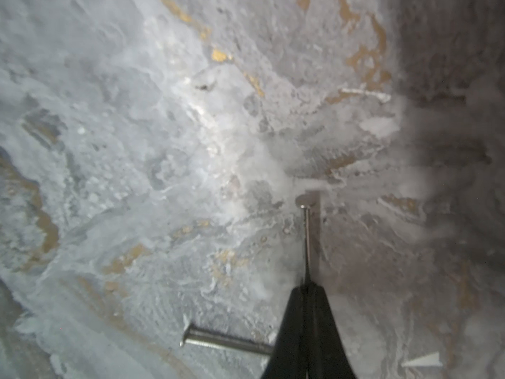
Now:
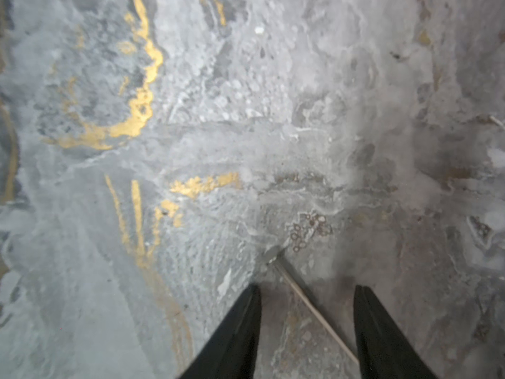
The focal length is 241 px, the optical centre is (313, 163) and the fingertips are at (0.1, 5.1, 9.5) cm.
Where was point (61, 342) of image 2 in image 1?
out of view
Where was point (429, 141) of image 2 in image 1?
[288, 146]
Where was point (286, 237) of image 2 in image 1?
[210, 277]
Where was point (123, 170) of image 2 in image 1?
[67, 272]
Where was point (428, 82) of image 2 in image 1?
[250, 93]
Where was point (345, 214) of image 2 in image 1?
[249, 242]
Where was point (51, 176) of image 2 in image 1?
[31, 292]
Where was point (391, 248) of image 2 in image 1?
[312, 255]
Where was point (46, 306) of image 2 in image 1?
[85, 370]
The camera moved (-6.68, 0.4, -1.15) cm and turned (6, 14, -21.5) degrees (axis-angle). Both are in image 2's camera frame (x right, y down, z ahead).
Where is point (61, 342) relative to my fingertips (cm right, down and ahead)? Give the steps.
In image 1: out of view, so can't triangulate
Estimated depth ≈ 9.2 cm
Right of the camera ≈ -9.7 cm
Down from the camera ≈ 6.4 cm
From the fingertips = (right, down, depth) - fingertips = (-9.7, 6.4, 9.2) - (0.1, 5.1, 9.5) = (-9.8, 1.3, -0.3) cm
Is that point where the fingertips would close? no
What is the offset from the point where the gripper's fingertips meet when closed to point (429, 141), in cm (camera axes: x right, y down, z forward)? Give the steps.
In image 1: (288, 146)
Lens distortion: small
Without the rotation = (288, 146) rotated by (-6, -14, 21.5) degrees = (231, 151)
Parallax in x = 231 - 429 = -198 px
Pixels from centre = 231 - 313 = -82 px
Depth = (focal length × move right - pixels from centre × move ahead) / parallax = (241 × (-6.68) - (-82) × (-1.15)) / (-198) = (-1609.88 - 94.3) / (-198) = -1704.18 / (-198) = 8.6 cm
Right of the camera = (x - centre x) × depth / focal length = (429 - 313) × 8.6 / 241 = 4.1 cm
Down from the camera = (y - centre y) × depth / focal length = (141 - 163) × 8.6 / 241 = -0.8 cm
From the fingertips = (right, down, depth) - fingertips = (4.1, -0.8, 8.6) - (0.1, 5.1, 9.5) = (4.0, -5.9, -0.9) cm
Is that point where the fingertips would close? no
